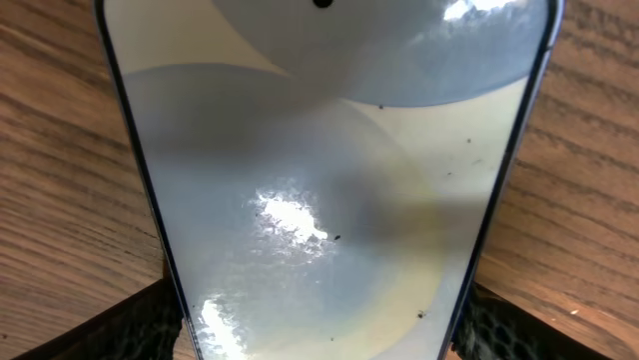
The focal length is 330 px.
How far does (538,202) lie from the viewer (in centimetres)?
8.0

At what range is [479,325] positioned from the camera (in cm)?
8.1

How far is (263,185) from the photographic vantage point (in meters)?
0.066

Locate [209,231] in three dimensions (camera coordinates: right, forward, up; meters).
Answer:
(-0.025, 0.072, -0.011)

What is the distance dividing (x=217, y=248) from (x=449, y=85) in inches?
2.33

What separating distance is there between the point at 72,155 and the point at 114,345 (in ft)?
0.144

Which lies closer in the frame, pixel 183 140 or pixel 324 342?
pixel 183 140

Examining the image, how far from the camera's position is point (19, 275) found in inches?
3.76

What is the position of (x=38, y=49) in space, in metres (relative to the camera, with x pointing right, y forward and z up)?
(-0.056, 0.064, 0.026)

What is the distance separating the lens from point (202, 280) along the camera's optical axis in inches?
3.18

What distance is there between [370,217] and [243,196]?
0.089ft

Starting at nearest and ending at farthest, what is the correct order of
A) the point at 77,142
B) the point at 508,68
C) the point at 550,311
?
the point at 508,68
the point at 77,142
the point at 550,311

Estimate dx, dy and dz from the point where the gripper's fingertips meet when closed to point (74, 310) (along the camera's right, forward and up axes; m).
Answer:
(-0.078, 0.008, -0.008)

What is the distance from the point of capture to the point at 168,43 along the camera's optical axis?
0.172 ft

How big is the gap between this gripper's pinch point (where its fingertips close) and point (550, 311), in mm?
73

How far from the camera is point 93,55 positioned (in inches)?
2.53

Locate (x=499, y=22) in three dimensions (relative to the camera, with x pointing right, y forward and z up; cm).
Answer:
(2.8, 5.0, 2.4)

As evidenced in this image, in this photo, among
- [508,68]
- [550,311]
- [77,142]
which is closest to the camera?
[508,68]

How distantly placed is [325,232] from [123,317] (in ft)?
0.156

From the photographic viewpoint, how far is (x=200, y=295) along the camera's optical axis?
0.084m

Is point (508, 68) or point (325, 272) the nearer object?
point (508, 68)

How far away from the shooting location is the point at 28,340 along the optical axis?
111 mm

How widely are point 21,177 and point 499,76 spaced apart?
4.23 inches

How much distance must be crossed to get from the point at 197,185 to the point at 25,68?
4.3 centimetres

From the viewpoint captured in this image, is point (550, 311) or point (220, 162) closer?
point (220, 162)

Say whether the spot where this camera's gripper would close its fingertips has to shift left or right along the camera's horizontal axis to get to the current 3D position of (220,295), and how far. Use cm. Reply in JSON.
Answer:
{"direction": "left", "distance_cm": 2.5}
